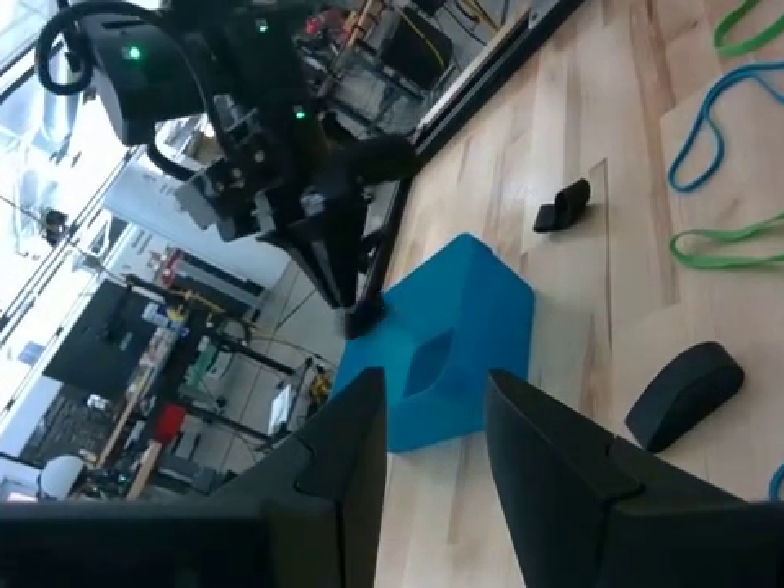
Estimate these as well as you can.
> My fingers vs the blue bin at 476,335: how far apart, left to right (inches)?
1.7 inches right, approximately.
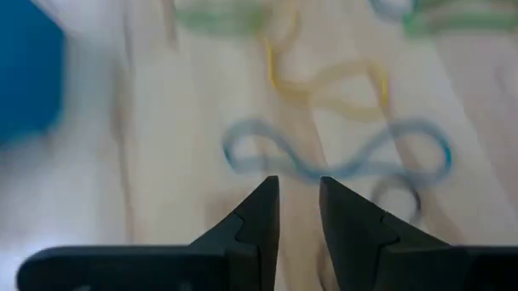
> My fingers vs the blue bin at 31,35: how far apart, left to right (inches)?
8.1 inches left, approximately.
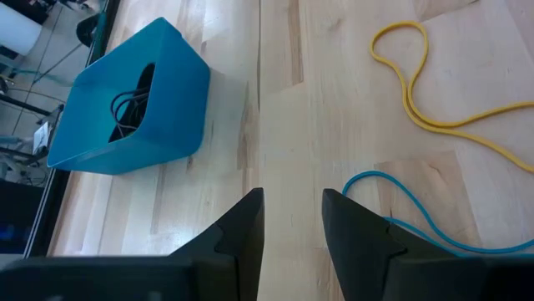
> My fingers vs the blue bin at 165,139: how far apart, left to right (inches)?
3.9 inches left, approximately.
